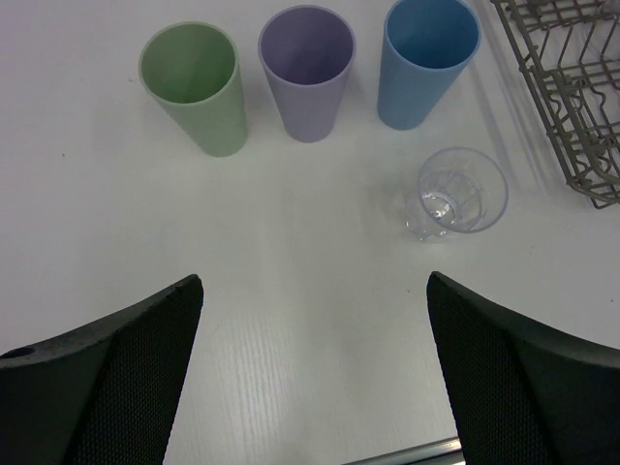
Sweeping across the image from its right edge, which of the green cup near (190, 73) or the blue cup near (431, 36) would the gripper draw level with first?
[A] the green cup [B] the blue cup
B

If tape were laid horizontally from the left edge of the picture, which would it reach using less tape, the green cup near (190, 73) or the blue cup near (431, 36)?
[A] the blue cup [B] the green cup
B

